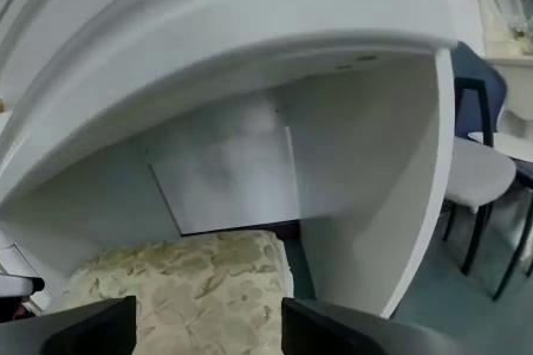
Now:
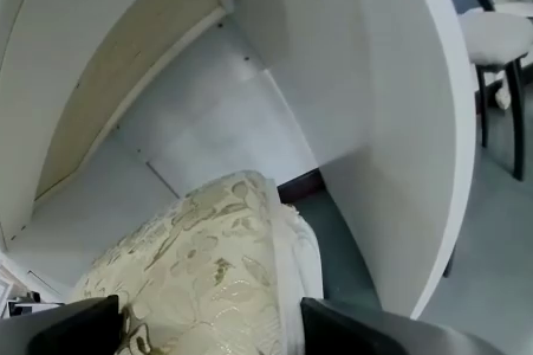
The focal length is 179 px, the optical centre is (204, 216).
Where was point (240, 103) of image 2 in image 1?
[254, 145]
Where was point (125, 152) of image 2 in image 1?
[133, 148]
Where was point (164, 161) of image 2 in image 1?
[167, 169]
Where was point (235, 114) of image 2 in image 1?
[247, 152]
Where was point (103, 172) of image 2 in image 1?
[109, 162]
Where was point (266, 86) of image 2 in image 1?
[281, 139]
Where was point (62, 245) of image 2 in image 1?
[54, 227]
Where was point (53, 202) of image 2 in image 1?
[56, 180]
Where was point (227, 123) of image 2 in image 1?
[237, 157]
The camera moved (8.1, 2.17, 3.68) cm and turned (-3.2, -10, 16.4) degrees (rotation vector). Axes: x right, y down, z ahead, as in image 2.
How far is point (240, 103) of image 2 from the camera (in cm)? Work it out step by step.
In image 1: (254, 145)
Lens distortion: too large to triangulate
Depth ≈ 52.4 cm
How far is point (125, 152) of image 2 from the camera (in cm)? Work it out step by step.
In image 1: (133, 148)
Lens distortion: too large to triangulate
Depth ≈ 67.9 cm
